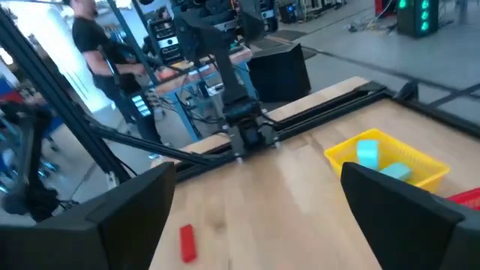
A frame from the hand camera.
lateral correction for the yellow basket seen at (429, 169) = right
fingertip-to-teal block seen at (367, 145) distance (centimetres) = 38.0
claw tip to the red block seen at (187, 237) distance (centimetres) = 41.9
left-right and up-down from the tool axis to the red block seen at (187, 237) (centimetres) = left by 11.2; down by 29.8
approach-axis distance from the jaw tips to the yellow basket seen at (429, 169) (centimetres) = 22.5
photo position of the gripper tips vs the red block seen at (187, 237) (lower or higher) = higher
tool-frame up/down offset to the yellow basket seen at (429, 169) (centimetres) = down by 12.1
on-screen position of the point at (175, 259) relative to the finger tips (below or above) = below
